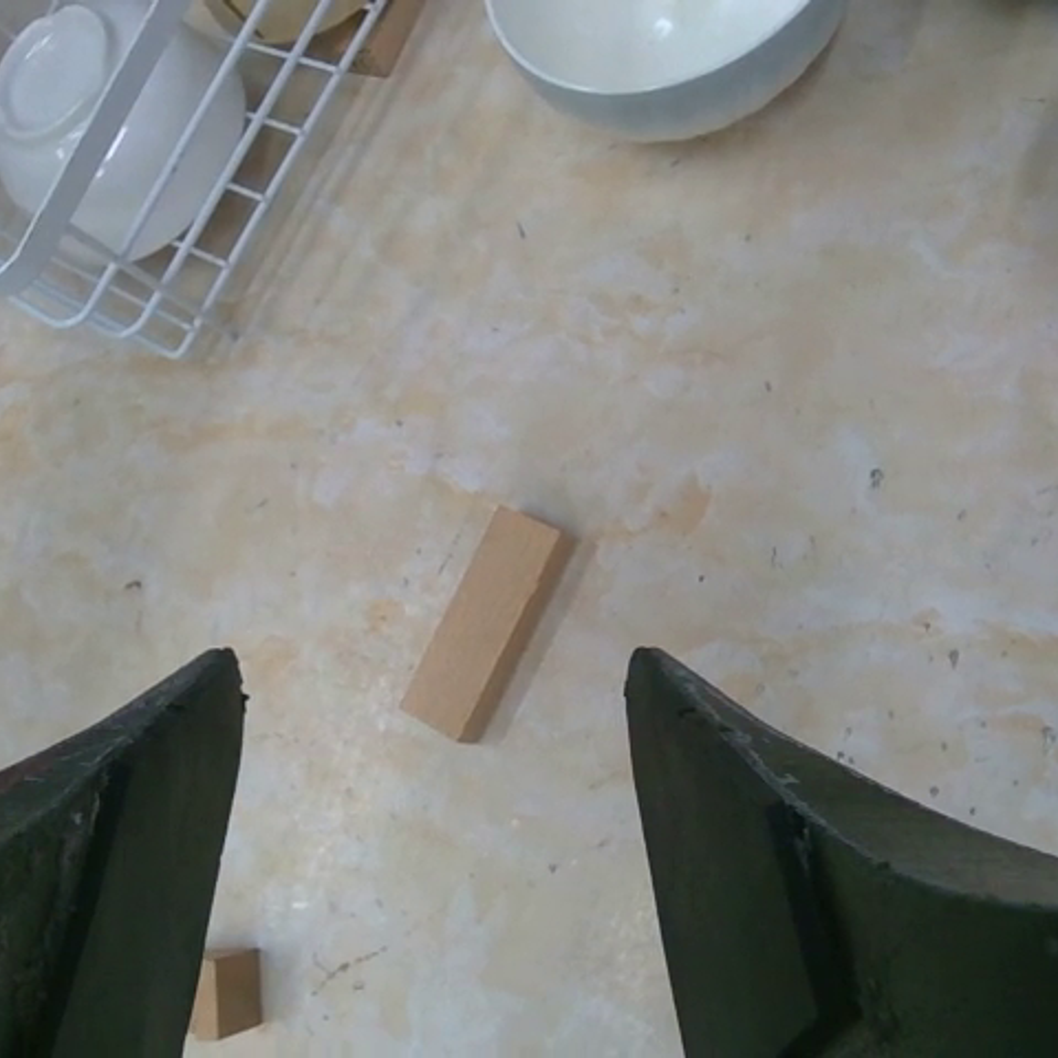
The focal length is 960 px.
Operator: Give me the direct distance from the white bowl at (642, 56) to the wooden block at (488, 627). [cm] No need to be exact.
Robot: 20 centimetres
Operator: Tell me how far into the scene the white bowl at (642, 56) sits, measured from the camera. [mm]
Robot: 318 millimetres
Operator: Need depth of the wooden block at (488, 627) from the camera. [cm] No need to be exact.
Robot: 31 centimetres
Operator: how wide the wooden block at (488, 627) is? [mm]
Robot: 27 millimetres
